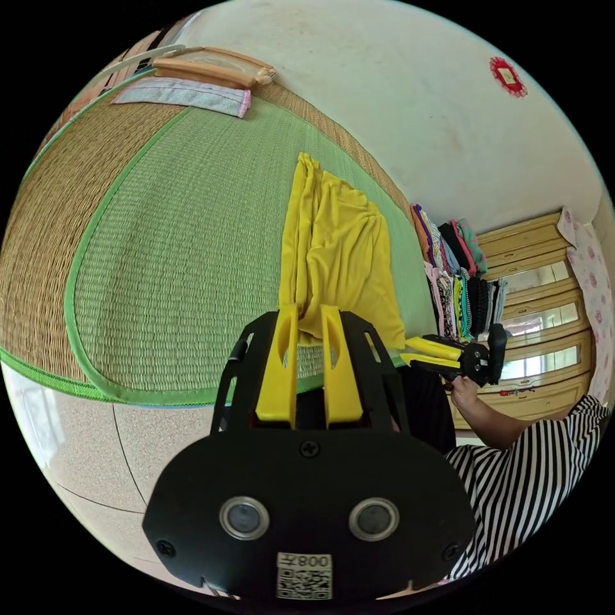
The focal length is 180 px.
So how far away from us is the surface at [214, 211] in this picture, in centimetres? 19.6 cm
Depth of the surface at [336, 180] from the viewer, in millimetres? 375 mm
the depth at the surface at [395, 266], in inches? 21.7 in
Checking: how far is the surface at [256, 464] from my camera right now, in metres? 0.042 m
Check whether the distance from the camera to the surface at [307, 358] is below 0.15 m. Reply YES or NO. NO
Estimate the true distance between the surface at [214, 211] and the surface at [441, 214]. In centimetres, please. 167.2 cm
